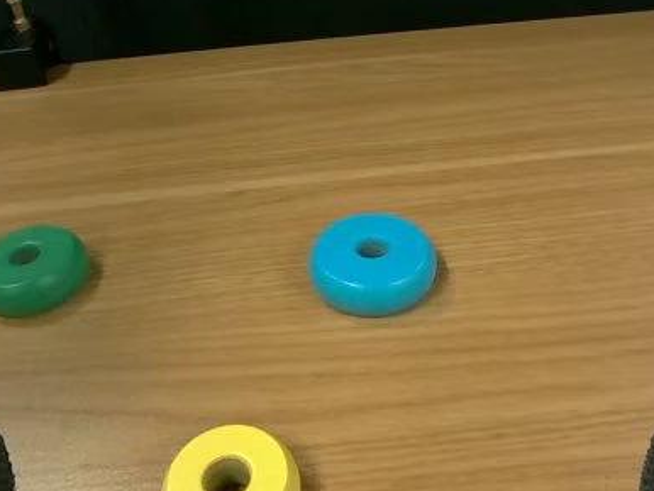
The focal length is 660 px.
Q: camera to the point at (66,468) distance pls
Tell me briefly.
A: From where the picture was taken, the point at (66,468) is about 264 mm away.
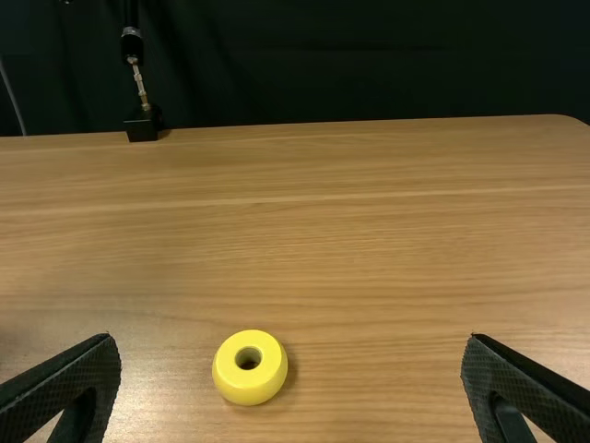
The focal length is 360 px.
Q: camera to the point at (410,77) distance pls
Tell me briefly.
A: From where the picture was taken, the point at (410,77) is about 654 mm away.
